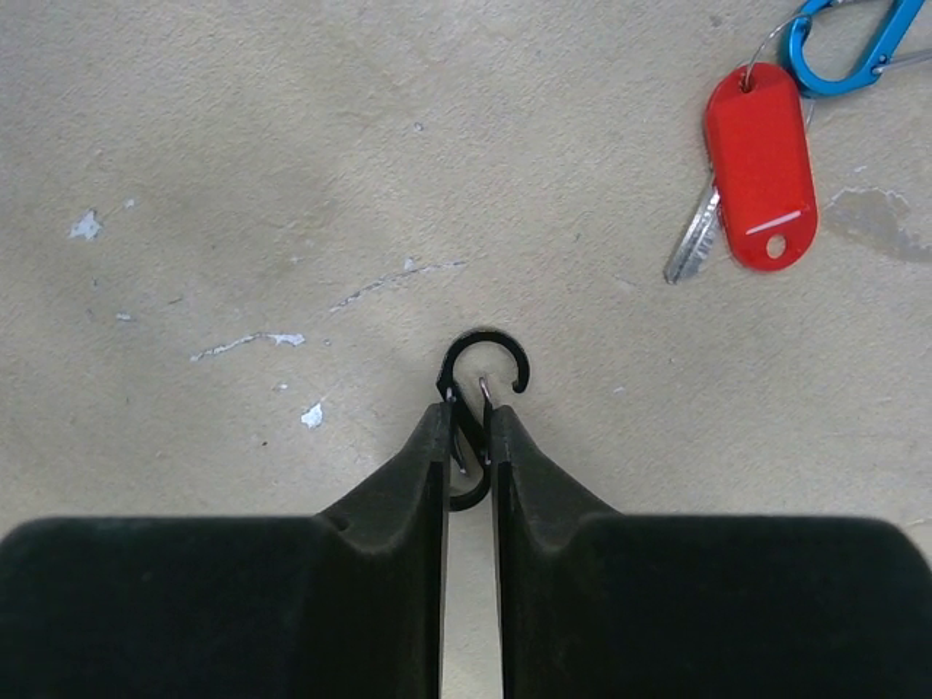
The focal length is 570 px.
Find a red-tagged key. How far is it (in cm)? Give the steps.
Location: (755, 127)
Opposite edges: (742, 67), (782, 268)
Span in the image = sqrt((782 - 742)**2 + (268 - 67)**2) = 205 px
Actual span ~ 4.9 cm
Distance from the camera = focal length * actual span / span in the image = 570 * 4.9 / 205 = 13.6 cm
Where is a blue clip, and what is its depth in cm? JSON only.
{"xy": [865, 73], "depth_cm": 12.7}
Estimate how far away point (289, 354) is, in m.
0.147
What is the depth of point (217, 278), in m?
0.142
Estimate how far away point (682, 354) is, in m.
0.150
